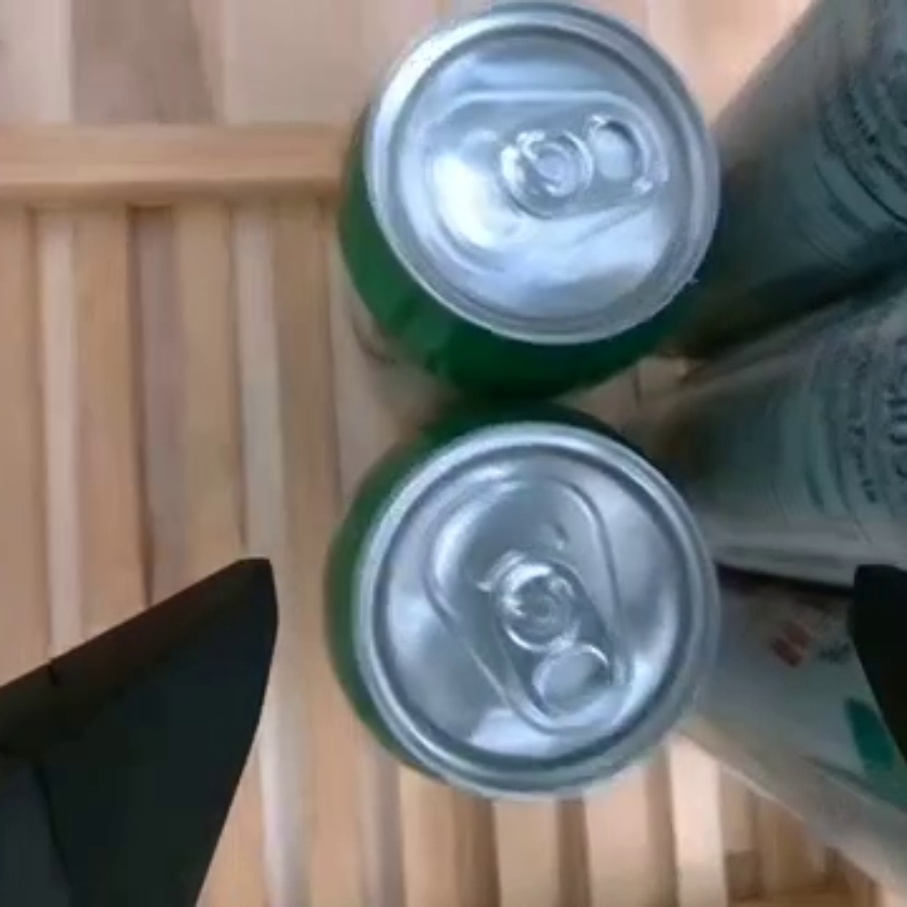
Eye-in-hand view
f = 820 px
(1) Estimate depth: the green aluminium soda can seen at [532, 190]. I need it in centimeters. A rough figure will do. Leave out the unit.
Solution: 12
(2) What lateral and vertical jog brings the TCP onto the line toward the green aluminium soda can seen at [532, 190]? I need it in centimeters. A rough figure will do. Leave out the unit. Positive means left and up.
Solution: +1, +5
